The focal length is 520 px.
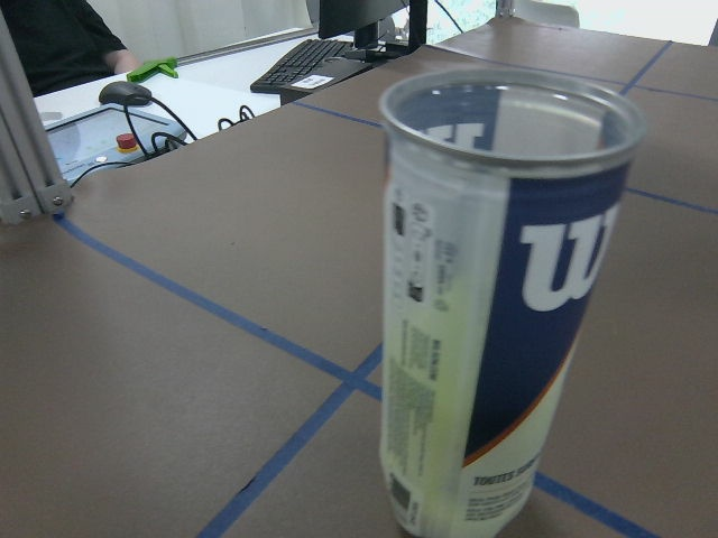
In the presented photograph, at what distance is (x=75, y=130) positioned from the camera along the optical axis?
89.6 cm

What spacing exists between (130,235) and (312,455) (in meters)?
0.300

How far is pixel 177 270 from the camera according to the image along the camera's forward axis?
0.445 m

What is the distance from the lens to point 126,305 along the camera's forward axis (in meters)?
0.408

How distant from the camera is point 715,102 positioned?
797 millimetres

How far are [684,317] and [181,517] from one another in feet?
1.232

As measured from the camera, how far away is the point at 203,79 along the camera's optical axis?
4.043ft

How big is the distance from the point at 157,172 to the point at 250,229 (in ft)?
0.582

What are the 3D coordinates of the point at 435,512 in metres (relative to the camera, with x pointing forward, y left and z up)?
(0.241, -0.035, -0.112)

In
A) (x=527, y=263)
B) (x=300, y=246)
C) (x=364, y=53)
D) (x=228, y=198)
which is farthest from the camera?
(x=364, y=53)

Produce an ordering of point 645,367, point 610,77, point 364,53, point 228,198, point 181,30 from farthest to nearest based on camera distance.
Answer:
point 181,30
point 364,53
point 610,77
point 228,198
point 645,367

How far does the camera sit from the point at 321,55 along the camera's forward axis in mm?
1342

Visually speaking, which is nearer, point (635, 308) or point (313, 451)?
point (313, 451)

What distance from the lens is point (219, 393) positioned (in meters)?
0.337

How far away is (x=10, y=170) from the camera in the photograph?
1.562 ft

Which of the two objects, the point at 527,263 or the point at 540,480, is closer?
the point at 527,263

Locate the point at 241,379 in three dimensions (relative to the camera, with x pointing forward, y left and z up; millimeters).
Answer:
(347, 78, -72)

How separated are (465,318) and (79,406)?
27.0cm

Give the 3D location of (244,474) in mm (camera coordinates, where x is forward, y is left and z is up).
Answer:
(291, 64, -114)

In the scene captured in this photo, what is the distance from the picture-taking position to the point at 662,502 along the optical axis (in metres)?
0.277

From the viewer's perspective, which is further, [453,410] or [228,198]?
[228,198]

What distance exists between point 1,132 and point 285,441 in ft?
1.261

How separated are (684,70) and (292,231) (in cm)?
84.7
